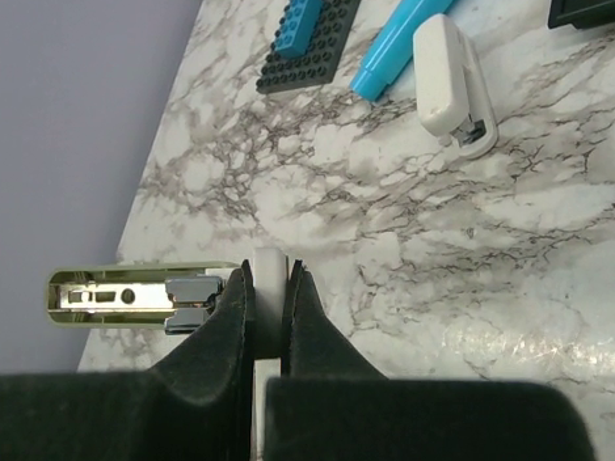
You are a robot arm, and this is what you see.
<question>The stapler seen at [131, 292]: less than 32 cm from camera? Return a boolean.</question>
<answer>True</answer>
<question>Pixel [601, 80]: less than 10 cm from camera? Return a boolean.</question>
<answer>False</answer>
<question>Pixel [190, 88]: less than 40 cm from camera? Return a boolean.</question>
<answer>False</answer>
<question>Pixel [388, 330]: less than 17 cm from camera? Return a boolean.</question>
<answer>False</answer>
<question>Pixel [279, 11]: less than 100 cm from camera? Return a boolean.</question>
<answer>True</answer>
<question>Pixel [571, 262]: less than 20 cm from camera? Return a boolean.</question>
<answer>False</answer>
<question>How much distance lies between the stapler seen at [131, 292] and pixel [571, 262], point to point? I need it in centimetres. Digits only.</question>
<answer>22.2</answer>
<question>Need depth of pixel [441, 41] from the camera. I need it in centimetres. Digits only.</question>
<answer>33.7</answer>
